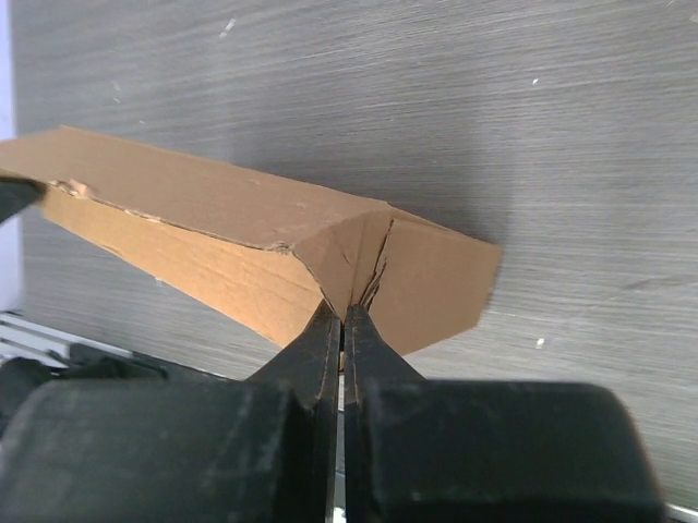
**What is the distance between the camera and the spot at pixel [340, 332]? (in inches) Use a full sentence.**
The camera sees the spot at pixel [340, 332] at a depth of 4.6 in.

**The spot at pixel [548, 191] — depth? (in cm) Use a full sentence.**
The camera is separated from the spot at pixel [548, 191] by 31.1 cm.

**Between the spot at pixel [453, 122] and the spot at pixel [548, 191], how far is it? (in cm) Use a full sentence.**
Measured in 3D, the distance from the spot at pixel [548, 191] to the spot at pixel [453, 122] is 9.1 cm.

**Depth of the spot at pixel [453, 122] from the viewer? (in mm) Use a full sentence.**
The spot at pixel [453, 122] appears at a camera distance of 338 mm.

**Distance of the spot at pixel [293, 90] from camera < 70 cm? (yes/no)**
Yes.

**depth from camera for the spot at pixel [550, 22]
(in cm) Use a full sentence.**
Measured from the camera, the spot at pixel [550, 22] is 30.2 cm away.

